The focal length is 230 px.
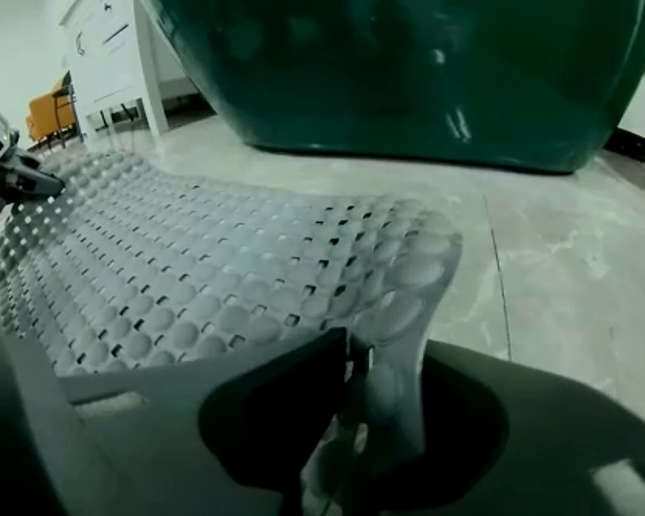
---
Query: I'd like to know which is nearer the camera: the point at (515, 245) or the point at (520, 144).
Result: Closer: the point at (515, 245)
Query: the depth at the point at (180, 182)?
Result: Somewhere near 36.0 cm.
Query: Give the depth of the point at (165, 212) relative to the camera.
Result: About 29.2 cm.
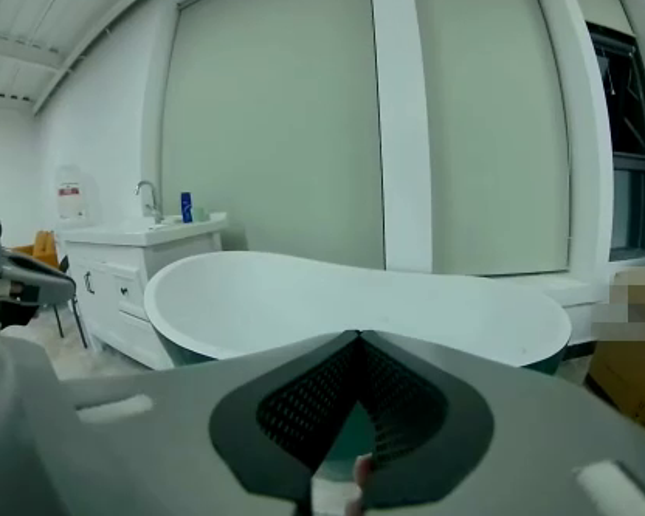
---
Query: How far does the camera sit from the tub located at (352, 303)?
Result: It's roughly 104.4 cm from the lens.
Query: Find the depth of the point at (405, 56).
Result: Maybe 74.9 cm.
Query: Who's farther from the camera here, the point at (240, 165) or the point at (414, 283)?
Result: That would be the point at (240, 165).
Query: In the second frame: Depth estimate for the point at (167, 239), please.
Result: It's roughly 89.0 cm from the lens.
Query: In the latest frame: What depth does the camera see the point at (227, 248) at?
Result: 140.1 cm.
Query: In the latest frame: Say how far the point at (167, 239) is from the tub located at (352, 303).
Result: The distance is about 81.8 cm.
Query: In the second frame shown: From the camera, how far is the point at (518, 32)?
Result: It's roughly 58.9 cm from the lens.
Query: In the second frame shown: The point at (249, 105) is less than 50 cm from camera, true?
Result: No.
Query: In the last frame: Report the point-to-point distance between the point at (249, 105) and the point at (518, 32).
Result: 156.3 cm or so.
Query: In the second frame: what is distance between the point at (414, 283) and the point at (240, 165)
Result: Estimated: 111.3 cm.
